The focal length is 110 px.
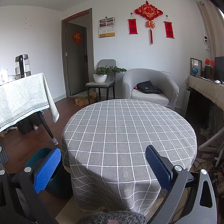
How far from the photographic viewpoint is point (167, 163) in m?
0.07

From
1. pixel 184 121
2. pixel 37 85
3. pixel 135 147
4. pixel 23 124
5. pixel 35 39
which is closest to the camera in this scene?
pixel 135 147

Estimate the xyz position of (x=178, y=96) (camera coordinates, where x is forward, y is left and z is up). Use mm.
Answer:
(1562, -1161, 280)

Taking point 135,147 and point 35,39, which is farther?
point 35,39

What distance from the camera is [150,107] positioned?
1.634ft

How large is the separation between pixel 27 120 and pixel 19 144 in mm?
351

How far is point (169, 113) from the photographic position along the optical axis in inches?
17.40

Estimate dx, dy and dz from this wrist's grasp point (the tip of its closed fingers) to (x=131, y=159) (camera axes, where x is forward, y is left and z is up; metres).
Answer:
(0.095, -0.058, -0.067)

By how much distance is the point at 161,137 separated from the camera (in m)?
0.29

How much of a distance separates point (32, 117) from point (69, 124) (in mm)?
1192

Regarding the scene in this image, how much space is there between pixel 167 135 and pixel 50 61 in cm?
245.6

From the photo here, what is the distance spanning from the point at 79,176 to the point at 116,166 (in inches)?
4.16

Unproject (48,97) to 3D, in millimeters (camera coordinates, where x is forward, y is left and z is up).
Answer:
(728, 501, 117)

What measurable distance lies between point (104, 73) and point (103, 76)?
98 mm

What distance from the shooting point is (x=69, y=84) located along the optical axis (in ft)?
8.25

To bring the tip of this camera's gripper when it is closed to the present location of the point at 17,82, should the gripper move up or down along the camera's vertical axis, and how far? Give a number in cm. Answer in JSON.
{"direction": "up", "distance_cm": 25.1}

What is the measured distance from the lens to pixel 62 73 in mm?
2253

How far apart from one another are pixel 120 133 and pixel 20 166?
103.2cm

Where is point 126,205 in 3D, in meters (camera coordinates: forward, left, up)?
(0.164, -0.038, -0.206)

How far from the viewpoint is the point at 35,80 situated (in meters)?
0.61

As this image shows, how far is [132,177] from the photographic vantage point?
17.8 centimetres

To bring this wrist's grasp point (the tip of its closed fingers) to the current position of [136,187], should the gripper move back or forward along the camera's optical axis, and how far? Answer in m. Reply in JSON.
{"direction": "forward", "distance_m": 0.039}

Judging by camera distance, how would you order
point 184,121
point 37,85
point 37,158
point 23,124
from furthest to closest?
point 23,124, point 37,85, point 37,158, point 184,121

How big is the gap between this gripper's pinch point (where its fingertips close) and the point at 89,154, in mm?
132

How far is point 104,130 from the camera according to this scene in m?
0.33

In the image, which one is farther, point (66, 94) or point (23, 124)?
point (66, 94)

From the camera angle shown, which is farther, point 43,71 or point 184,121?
point 43,71
